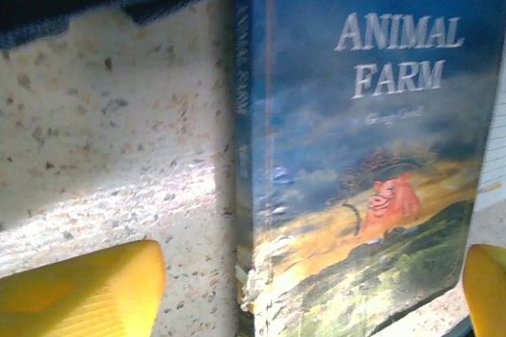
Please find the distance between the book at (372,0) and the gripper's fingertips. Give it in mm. roughly 95 millimetres
